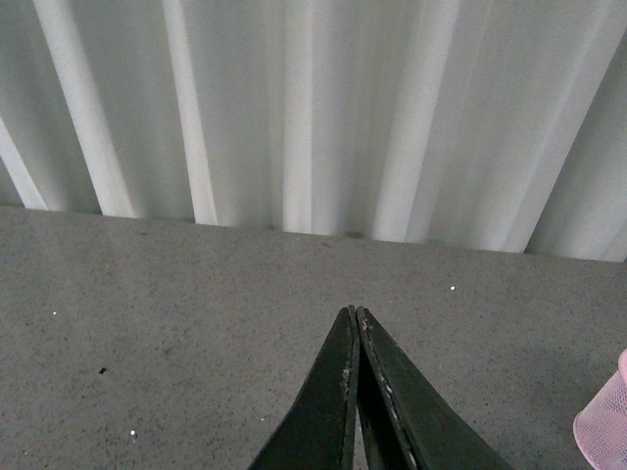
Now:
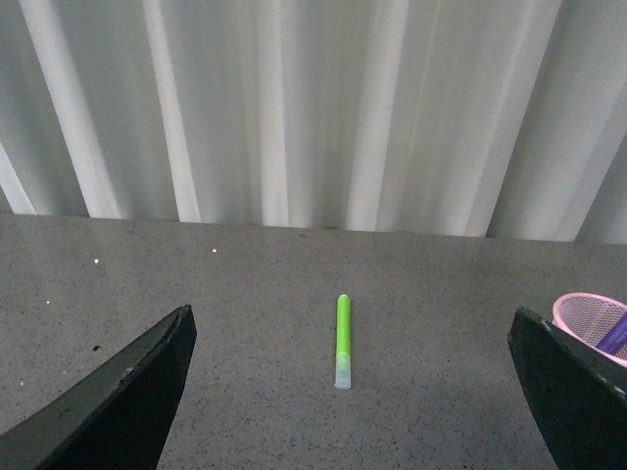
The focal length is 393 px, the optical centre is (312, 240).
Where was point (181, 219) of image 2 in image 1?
[197, 221]
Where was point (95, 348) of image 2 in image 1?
[102, 370]
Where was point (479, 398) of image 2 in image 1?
[523, 453]
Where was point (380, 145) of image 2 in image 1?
[416, 152]
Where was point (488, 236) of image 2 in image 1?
[527, 253]
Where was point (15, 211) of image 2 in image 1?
[26, 206]
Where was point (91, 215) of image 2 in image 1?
[104, 213]
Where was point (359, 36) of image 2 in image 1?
[399, 30]
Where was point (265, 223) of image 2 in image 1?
[285, 229]
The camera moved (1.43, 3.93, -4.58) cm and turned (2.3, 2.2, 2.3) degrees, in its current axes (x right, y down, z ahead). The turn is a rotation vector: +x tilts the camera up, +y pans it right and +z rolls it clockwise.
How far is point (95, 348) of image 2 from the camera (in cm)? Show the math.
Match in image 1: (102, 370)
Lens distortion: small
Corrected for the turn = (102, 370) rotated by (-2.3, -2.2, -2.3) degrees = (85, 400)
Disparity in y = 400 − 348 = 52 px
Pixels from centre = 400 − 240 = 160 px
Depth = (focal length × move down − pixels from centre × move ahead) / disparity = (393 × 3.93 − 160 × (-4.58)) / 52 = (1544.49 − (-732.8)) / 52 = 2277.29 / 52 = 43.8 cm
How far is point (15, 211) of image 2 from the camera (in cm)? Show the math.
Match in image 1: (26, 206)
Lens distortion: small
Corrected for the turn = (26, 206) rotated by (-2.3, -2.2, -2.3) degrees = (2, 233)
Disparity in y = 233 − 211 = 22 px
Pixels from centre = 233 − 240 = -7 px
Depth = (focal length × move down − pixels from centre × move ahead) / disparity = (393 × 3.93 − (-7) × (-4.58)) / 22 = (1544.49 − 32.06) / 22 = 1512.43 / 22 = 68.7 cm
